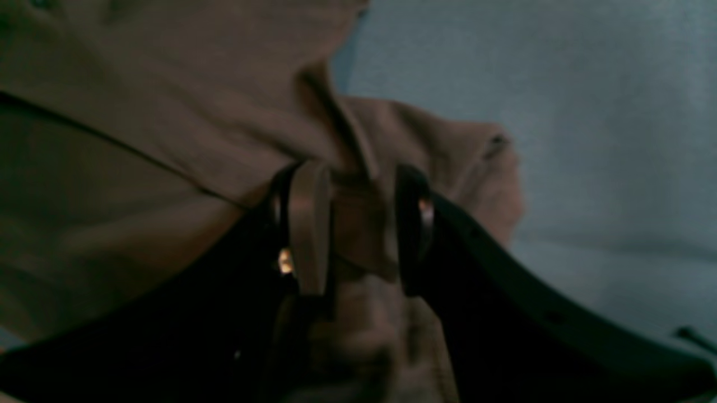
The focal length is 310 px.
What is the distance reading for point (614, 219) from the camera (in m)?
0.138

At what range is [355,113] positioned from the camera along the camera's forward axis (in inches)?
4.84

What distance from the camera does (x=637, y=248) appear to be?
13.8 cm

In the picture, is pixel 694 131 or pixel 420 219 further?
pixel 694 131

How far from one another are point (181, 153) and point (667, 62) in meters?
0.206

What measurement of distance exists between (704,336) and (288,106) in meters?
0.216

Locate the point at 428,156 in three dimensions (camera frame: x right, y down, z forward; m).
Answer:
(0.028, -0.018, 0.121)

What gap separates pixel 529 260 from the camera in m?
0.146

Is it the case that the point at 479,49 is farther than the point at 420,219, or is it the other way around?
the point at 479,49

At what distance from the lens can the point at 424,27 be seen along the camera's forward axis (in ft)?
0.448

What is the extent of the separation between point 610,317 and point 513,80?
0.395ft

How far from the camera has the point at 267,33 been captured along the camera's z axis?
0.127m

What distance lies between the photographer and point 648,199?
0.442 feet

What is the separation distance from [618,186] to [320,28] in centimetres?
14.8

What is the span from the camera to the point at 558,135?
136 millimetres

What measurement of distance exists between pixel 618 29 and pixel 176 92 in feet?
0.610

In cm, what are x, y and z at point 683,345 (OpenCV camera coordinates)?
(15.3, 6.8, 14.2)

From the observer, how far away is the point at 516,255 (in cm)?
14.7

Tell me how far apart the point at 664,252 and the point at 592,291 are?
0.114 ft

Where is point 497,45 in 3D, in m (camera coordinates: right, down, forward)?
(0.061, -0.069, 0.134)
